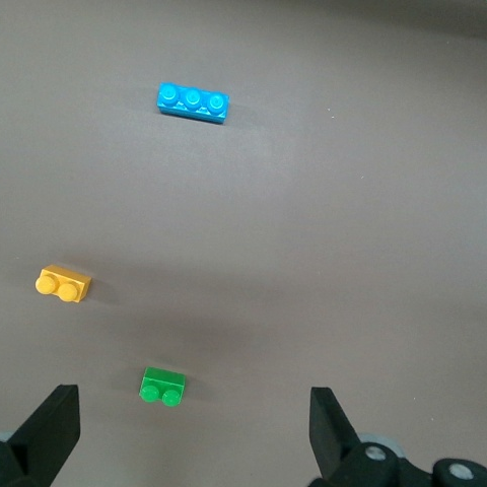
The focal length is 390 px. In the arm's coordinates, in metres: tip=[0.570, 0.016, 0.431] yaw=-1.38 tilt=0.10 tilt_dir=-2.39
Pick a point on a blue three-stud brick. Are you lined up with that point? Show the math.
Blue three-stud brick: pixel (179, 100)
Where the gripper would land: (199, 240)
Gap right in the image ≈ -0.022 m
Gap up in the image ≈ 0.196 m
Image right, in the arm's axes = (cos(yaw), sin(yaw)) = (cos(-1.38), sin(-1.38)) = (0.190, -0.982)
Image up, in the arm's axes = (-sin(yaw), cos(yaw)) = (0.982, 0.190)
Move = gap right × image right + gap up × image up = -0.022 × (0.190, -0.982) + 0.196 × (0.982, 0.190) = (0.188, 0.059) m
New position = tip + move = (0.570, 0.016) + (0.188, 0.059) = (0.758, 0.075) m
Distance to move = √(0.188² + 0.059²) = 0.197 m
Lined up (within 0.02 m)? 0.197 ≥ 0.02, so no
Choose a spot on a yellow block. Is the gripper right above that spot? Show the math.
Yellow block: pixel (59, 281)
Where the gripper would land: (199, 240)
Gap right in the image ≈ -0.198 m
Gap up in the image ≈ -0.046 m
Image right, in the arm's axes = (cos(yaw), sin(yaw)) = (cos(-1.38), sin(-1.38)) = (0.190, -0.982)
Image up, in the arm's axes = (-sin(yaw), cos(yaw)) = (0.982, 0.190)
Move = gap right × image right + gap up × image up = -0.198 × (0.190, -0.982) + (-0.046) × (0.982, 0.190) = (-0.083, 0.186) m
New position = tip + move = (0.570, 0.016) + (-0.083, 0.186) = (0.487, 0.202) m
Distance to move = √((-0.083)² + 0.186²) = 0.204 m
Lined up (within 0.02 m)? 0.204 ≥ 0.02, so no
